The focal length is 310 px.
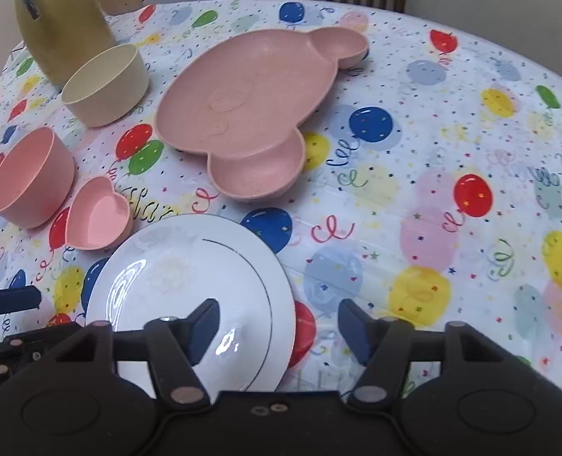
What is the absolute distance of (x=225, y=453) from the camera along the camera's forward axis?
0.041 meters

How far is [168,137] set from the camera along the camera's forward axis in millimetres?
252

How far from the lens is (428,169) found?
228 millimetres

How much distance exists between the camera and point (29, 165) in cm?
28.0

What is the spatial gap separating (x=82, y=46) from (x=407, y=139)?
0.483m

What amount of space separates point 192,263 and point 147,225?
4.9cm

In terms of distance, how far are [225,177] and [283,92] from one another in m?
0.123

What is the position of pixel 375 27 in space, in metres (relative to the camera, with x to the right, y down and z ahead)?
(0.122, -0.261, 0.328)

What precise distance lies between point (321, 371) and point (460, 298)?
104mm

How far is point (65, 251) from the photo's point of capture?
242 mm

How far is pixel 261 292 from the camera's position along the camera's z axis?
0.654 feet

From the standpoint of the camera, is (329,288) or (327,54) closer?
(329,288)

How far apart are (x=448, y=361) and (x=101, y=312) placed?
22.5cm

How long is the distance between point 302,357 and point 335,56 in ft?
0.932

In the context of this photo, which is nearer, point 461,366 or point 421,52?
point 461,366

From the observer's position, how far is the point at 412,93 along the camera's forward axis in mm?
269

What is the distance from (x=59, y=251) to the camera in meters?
0.243

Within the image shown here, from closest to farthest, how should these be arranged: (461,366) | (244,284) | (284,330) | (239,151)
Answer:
(461,366) < (284,330) < (244,284) < (239,151)

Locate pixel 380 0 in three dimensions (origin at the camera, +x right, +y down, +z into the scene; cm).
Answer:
(31.6, -72.7, 75.4)

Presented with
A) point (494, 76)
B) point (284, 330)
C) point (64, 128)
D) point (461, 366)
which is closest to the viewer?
point (461, 366)

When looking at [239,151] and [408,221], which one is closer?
[408,221]

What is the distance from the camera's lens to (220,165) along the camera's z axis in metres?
0.229

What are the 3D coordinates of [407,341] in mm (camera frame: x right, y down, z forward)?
(36, 32, 79)
